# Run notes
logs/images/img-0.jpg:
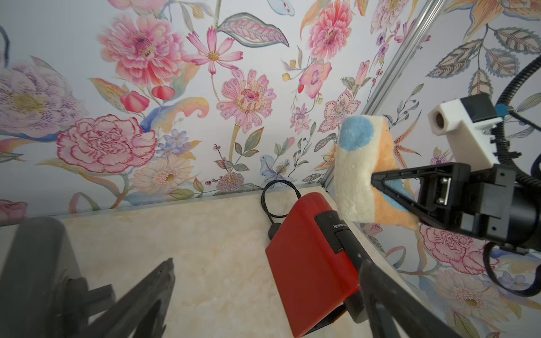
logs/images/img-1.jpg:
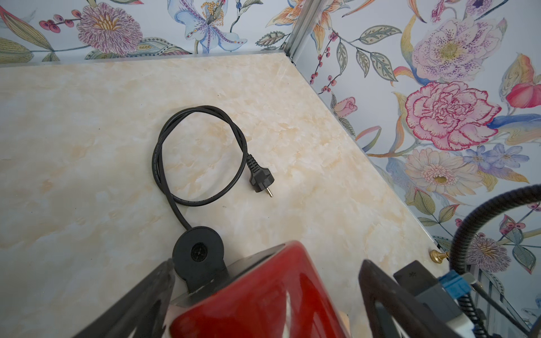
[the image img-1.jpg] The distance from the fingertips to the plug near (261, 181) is 0.210 metres.
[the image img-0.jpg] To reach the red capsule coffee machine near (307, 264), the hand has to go right.
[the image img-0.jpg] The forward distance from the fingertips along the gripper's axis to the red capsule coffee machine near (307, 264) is 0.175 metres.
